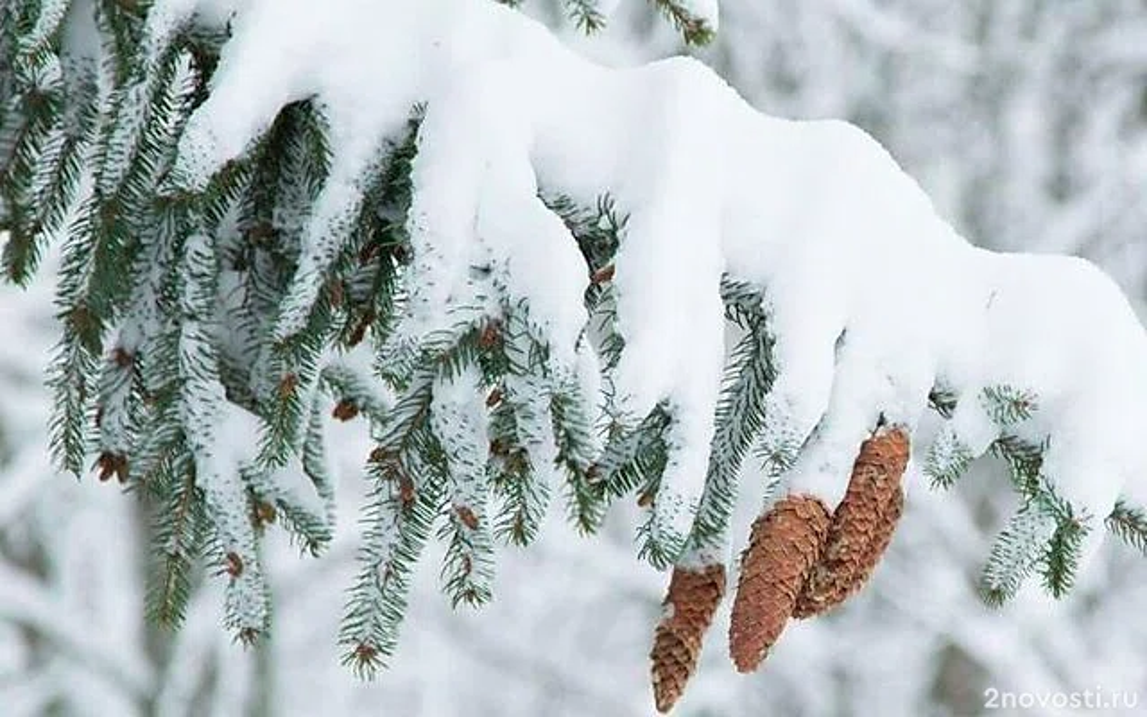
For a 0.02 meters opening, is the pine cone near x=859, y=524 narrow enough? no
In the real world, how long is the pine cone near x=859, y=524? Looks like 0.11 meters.
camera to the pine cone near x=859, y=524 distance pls About 1.33 meters from the camera.
